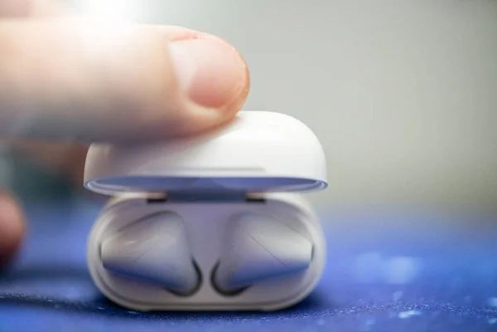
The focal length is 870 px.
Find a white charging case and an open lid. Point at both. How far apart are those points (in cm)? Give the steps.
White charging case: at (210, 217), depth ~ 16.8 cm
Open lid: at (215, 159), depth ~ 15.1 cm
Difference in the image plane ~ 1.1 cm
Depth difference = 16.8 - 15.1 = 1.7 cm
Distance = sqrt(difference in the image plane**2 + depth difference**2) = sqrt(1.1**2 + 1.7**2) = 2.0 cm
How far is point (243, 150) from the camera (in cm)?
15.2
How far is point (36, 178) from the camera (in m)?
0.202
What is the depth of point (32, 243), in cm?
19.3
